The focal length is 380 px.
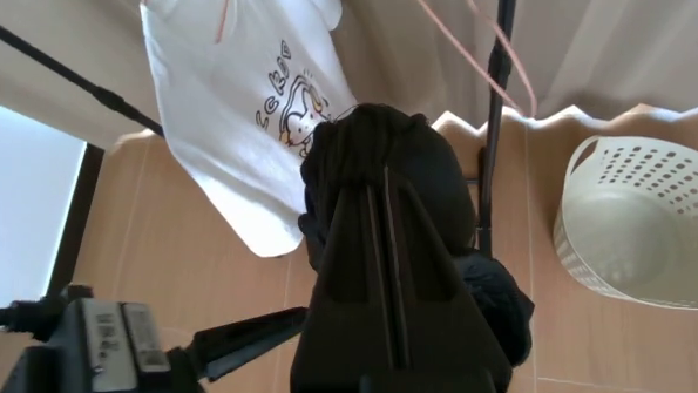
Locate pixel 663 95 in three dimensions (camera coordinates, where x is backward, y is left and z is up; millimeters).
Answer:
(-1074, -888, 285)

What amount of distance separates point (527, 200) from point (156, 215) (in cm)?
140.1

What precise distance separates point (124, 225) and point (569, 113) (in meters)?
1.725

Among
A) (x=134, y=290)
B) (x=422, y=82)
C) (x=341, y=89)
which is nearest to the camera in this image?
(x=341, y=89)

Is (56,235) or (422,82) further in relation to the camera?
(56,235)

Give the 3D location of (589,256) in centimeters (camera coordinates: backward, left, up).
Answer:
(-106.3, -67.1, -16.7)

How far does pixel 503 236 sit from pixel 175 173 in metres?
1.306

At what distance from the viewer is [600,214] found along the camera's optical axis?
1084 millimetres

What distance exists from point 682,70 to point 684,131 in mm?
233

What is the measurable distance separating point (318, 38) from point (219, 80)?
9.46 inches

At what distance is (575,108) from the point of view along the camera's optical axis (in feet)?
3.880

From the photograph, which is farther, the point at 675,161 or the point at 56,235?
the point at 56,235

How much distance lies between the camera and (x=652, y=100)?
1103 millimetres

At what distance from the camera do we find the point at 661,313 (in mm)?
1015

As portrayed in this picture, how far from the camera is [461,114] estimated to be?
1270 millimetres

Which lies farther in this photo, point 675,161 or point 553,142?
point 553,142

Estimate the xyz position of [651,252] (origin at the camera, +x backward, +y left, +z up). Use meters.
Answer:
(-1.015, -0.809, -0.151)

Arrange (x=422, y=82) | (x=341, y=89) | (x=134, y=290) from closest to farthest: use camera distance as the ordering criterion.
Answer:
(x=341, y=89)
(x=422, y=82)
(x=134, y=290)

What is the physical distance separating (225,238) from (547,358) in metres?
1.140

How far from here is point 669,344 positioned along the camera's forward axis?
1.001 m

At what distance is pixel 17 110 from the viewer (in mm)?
1345

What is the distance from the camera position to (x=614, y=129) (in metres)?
1.183

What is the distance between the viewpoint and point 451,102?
1.211m
